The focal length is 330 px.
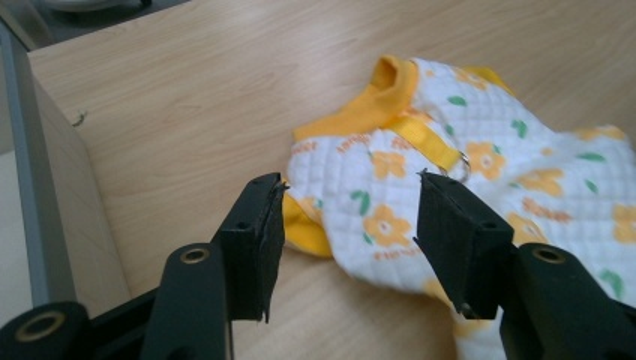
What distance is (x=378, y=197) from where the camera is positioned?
199 mm

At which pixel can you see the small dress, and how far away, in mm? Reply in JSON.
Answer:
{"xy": [479, 173], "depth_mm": 211}

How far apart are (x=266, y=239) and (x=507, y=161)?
7.67 inches

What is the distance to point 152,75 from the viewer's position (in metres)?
0.309

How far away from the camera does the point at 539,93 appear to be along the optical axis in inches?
10.88

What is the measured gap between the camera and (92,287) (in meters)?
0.132

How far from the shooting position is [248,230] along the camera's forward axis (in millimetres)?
72

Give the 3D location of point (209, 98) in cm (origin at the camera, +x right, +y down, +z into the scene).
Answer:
(-9.6, -7.2, 28.7)

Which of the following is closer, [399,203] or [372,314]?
[372,314]

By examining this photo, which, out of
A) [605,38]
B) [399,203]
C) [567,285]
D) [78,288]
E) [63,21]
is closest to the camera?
[567,285]

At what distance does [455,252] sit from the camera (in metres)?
0.080

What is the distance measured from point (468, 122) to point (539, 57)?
0.486ft

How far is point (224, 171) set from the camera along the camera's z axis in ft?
0.782

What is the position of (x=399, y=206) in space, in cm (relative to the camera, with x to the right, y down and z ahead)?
(4.9, 1.6, 19.8)

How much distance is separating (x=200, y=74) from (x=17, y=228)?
18.4cm

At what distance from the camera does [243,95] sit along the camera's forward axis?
0.942 ft

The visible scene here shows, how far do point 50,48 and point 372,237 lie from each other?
390mm

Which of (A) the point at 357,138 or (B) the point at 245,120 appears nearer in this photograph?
(A) the point at 357,138
